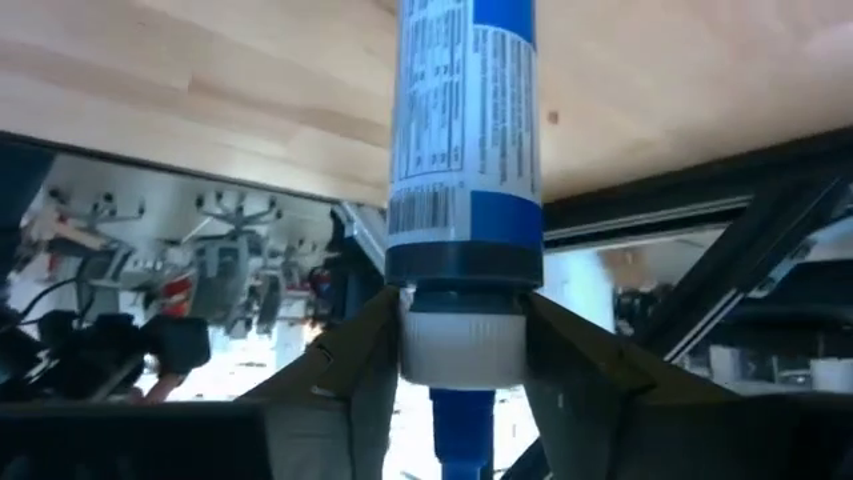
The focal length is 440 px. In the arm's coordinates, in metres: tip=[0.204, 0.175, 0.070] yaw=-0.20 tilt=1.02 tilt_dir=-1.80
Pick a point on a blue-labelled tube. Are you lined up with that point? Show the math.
Blue-labelled tube: at (465, 120)
Spot straight below the gripper: (471, 57)
Gap right in the picture ≈ -0.004 m
Gap up in the picture ≈ 0.028 m, after correcting for the viewing angle (in raw pixels, the point is below the landing spot)
Picture right, in the arm's axes = (cos(yaw), sin(yaw)) = (cos(-0.20), sin(-0.20)) = (0.980, -0.199)
Picture up, in the arm's axes = (-sin(yaw), cos(yaw)) = (0.199, 0.980)
Move = gap right · picture right + gap up · picture up = -0.004 · (0.980, -0.199) + 0.028 · (0.199, 0.980) = (0.002, 0.028) m
Goal = tip + move = (0.204, 0.175) + (0.002, 0.028) = (0.206, 0.203) m
Length of the move = √(0.002² + 0.028²) = 0.028 m
Lined up (within 0.02 m)? 0.028 ≥ 0.02, so no
